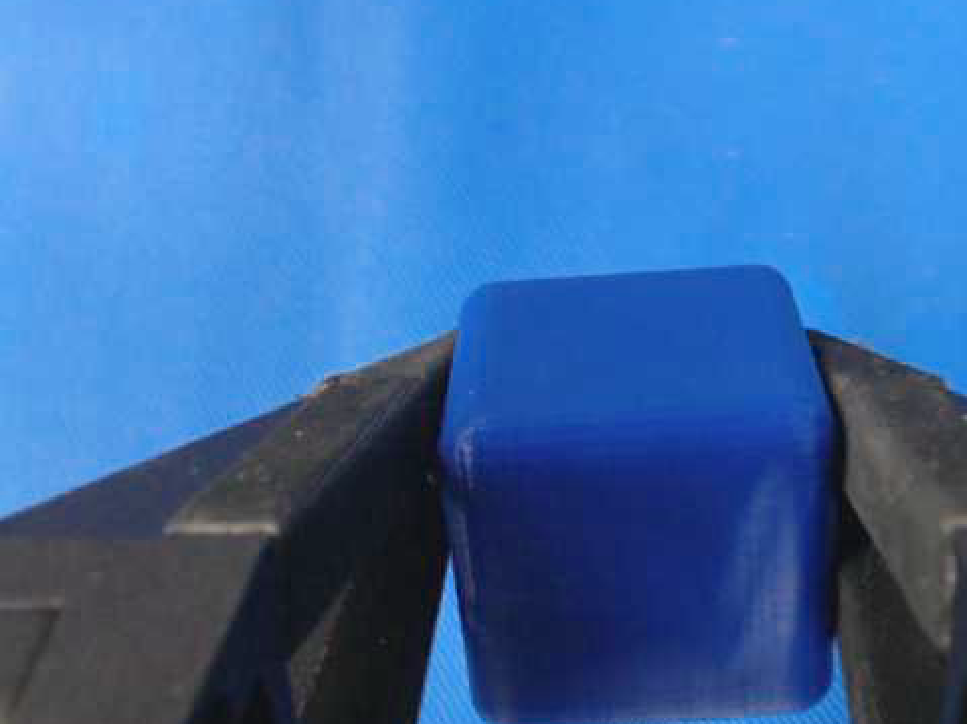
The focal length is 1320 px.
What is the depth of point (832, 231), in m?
0.246
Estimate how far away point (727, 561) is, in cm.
12.0
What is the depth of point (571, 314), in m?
0.131
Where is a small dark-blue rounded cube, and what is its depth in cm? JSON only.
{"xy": [642, 502], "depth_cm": 11.7}
